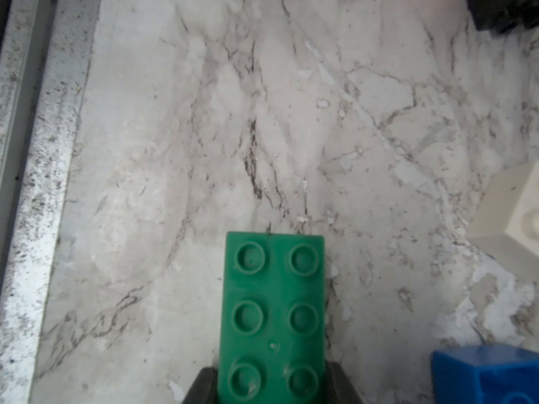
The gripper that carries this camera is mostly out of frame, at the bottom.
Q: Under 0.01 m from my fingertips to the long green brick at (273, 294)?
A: no
